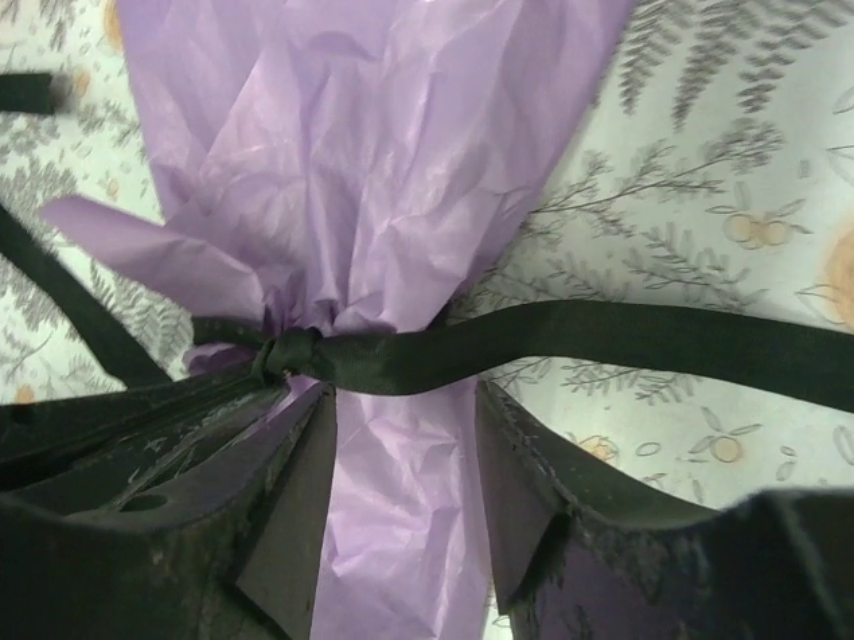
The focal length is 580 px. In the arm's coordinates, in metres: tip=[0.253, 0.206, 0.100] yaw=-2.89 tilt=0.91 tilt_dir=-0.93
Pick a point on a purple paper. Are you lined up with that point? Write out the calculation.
Purple paper: at (361, 118)
Spot straight below the gripper: (475, 369)
Gap right in the picture ≈ -0.041 m
Gap up in the picture ≈ 0.087 m
Picture right, in the arm's axes = (cos(yaw), sin(yaw)) = (cos(-2.89), sin(-2.89)) = (-0.969, -0.249)
Picture up, in the arm's axes = (-sin(yaw), cos(yaw)) = (0.249, -0.969)
Move = gap right × picture right + gap up × picture up = -0.041 × (-0.969, -0.249) + 0.087 × (0.249, -0.969) = (0.061, -0.074) m
New position = tip + move = (0.253, 0.206) + (0.061, -0.074) = (0.314, 0.132) m
Distance to move = √(0.061² + (-0.074)²) = 0.096 m
Lined up (within 0.02 m)? 0.096 ≥ 0.02, so no
